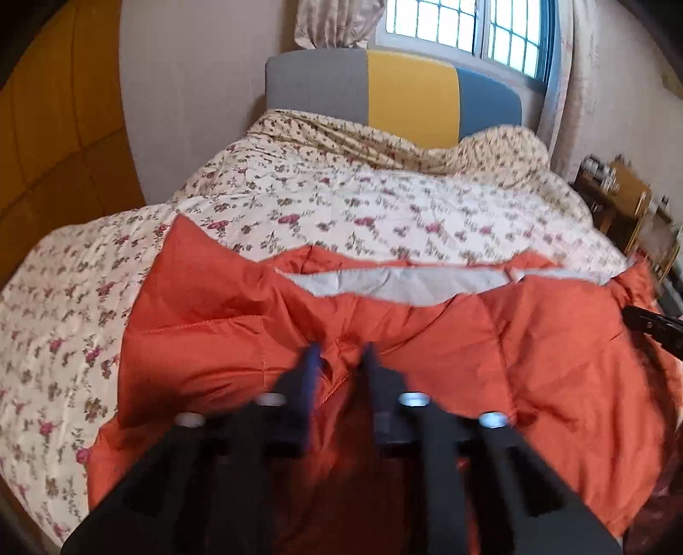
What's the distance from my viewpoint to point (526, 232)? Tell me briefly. Around 37.6 centimeters.
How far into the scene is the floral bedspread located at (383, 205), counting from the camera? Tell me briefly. Close to 38.7 centimeters.
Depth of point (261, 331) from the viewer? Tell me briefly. Roughly 14.6 centimeters.
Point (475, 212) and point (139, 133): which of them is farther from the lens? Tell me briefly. I think point (139, 133).
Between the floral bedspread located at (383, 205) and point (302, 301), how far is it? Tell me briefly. I get 28.1 centimeters.
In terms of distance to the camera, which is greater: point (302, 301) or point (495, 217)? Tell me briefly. Point (495, 217) is deeper.
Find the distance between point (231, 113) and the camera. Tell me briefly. 102.1 centimeters or so.
